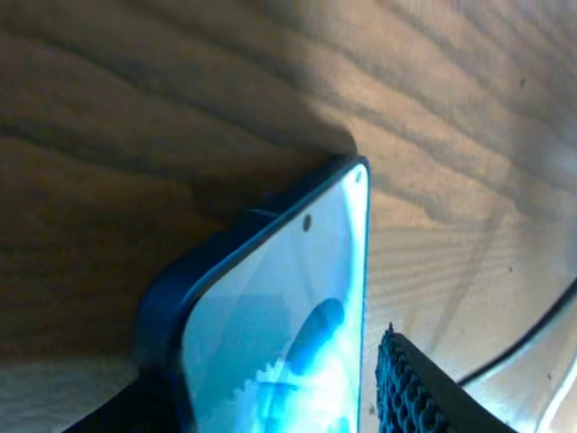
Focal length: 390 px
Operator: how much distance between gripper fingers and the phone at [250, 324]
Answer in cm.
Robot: 1.9 cm
